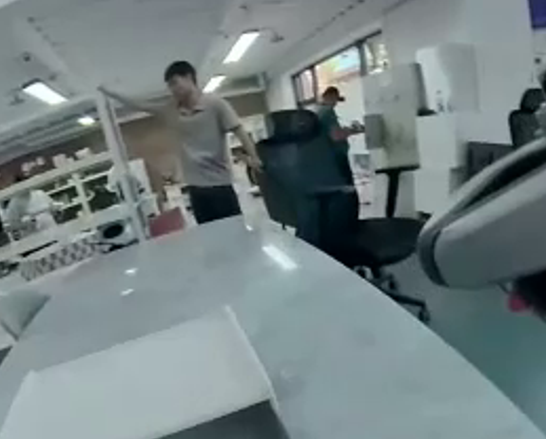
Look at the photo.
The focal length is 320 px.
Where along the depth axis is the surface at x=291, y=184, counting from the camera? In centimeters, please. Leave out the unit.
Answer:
159.1
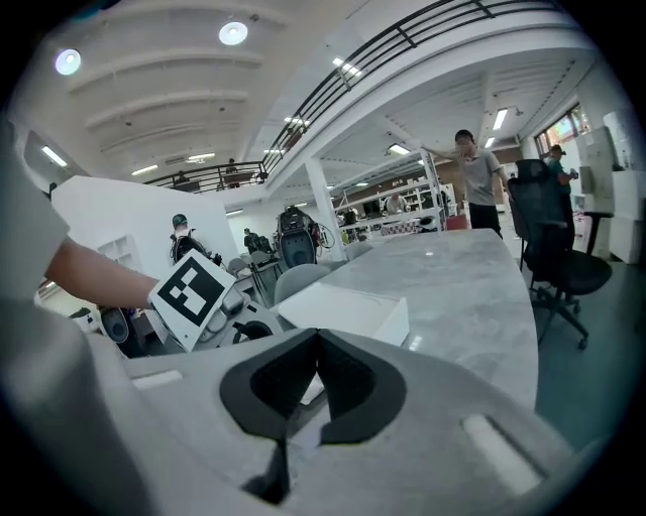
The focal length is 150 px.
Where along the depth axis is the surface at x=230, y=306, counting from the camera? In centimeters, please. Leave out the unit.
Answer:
15.4
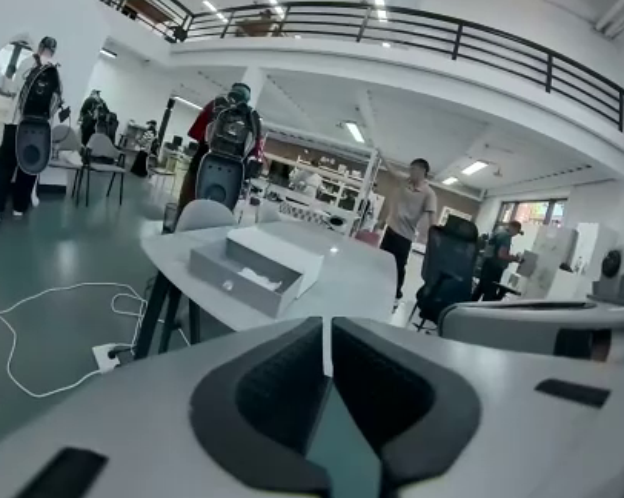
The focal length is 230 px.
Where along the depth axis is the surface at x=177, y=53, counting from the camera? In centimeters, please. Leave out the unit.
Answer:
316.8
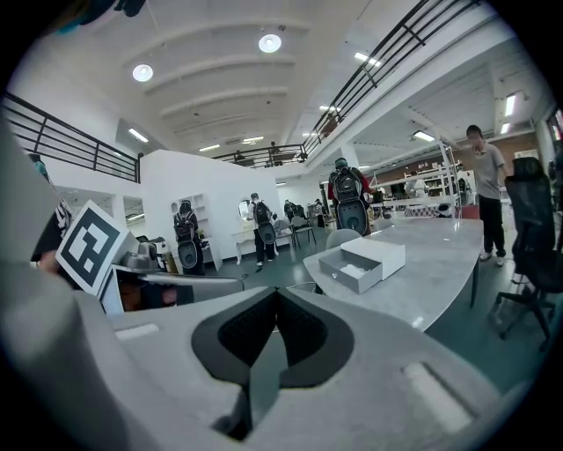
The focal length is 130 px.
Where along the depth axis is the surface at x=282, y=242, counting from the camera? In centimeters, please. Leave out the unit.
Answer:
367.2
